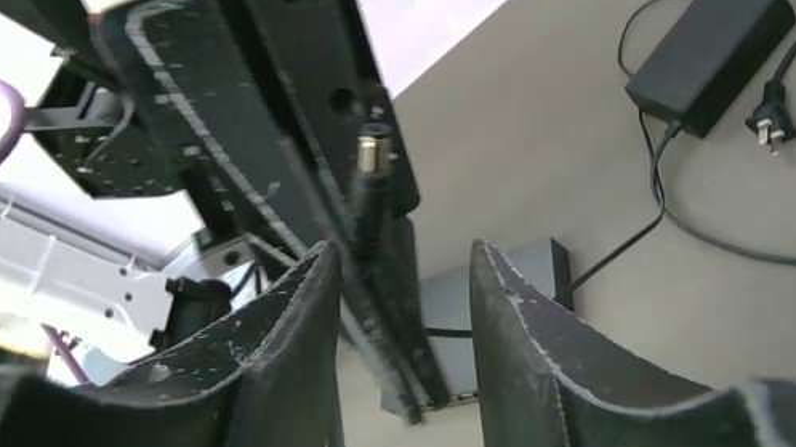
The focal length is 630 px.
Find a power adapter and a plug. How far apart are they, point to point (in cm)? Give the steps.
Power adapter: pixel (735, 20), depth ≈ 42.1 cm
Plug: pixel (771, 124), depth ≈ 38.7 cm
Offset across the image ≈ 7.3 cm
Depth offset = 42.1 - 38.7 = 3.4 cm
Total distance = sqrt(offset across the image^2 + depth offset^2) = sqrt(7.3^2 + 3.4^2) = 8.1 cm
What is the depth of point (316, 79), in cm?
16.7
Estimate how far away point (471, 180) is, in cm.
57.5
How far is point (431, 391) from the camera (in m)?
0.154
